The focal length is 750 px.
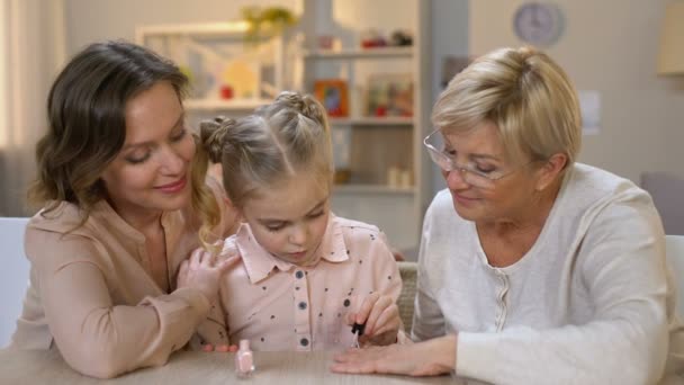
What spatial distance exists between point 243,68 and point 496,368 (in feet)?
12.7

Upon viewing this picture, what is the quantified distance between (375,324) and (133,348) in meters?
0.41

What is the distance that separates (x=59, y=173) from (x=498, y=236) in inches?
32.9

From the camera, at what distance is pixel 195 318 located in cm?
130

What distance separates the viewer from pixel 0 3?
4148 millimetres

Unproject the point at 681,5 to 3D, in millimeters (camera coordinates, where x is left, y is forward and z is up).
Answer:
(-1737, 3814, 959)

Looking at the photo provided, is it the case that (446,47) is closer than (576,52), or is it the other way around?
(576,52)

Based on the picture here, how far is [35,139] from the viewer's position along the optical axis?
444 cm

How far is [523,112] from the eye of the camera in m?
1.24

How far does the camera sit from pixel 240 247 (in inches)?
60.0

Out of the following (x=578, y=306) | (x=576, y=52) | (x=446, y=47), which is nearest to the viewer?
(x=578, y=306)

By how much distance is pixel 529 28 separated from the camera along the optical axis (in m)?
4.18

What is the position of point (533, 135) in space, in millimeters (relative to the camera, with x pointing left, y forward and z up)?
(-321, 1245, 95)

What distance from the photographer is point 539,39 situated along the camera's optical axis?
416 centimetres

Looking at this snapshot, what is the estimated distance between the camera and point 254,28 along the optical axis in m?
4.62

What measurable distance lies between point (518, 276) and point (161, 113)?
0.72m

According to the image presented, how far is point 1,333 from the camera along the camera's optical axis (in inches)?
69.8

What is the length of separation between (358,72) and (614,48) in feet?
5.32

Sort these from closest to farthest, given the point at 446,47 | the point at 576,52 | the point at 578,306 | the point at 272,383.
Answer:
1. the point at 272,383
2. the point at 578,306
3. the point at 576,52
4. the point at 446,47

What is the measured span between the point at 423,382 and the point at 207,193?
2.14 feet

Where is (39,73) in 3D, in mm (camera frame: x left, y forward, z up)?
(1834, 4523, 721)

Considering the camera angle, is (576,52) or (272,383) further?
(576,52)

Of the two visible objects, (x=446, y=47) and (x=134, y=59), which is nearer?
(x=134, y=59)
